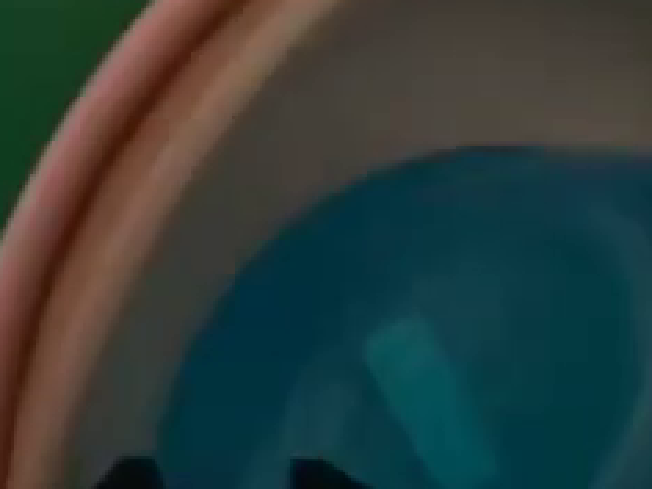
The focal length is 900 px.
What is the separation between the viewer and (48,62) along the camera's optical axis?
184 mm

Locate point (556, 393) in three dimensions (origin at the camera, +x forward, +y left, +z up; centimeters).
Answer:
(15.4, -3.7, -2.5)

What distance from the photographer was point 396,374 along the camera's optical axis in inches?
5.72

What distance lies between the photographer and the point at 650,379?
157mm

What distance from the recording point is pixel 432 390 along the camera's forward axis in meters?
0.147

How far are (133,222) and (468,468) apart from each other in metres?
0.077

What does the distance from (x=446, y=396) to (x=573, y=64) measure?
54 mm

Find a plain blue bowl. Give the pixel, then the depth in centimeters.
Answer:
(645, 385), 15.7 centimeters

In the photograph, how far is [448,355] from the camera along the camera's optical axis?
14.8 cm

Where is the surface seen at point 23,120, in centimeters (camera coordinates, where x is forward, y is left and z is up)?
(18.3, 6.4, 2.6)

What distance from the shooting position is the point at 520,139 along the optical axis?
148mm

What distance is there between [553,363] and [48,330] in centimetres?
8.6

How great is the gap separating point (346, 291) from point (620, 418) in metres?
0.052

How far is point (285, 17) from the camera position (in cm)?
10.5

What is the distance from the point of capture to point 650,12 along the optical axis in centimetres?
14.3
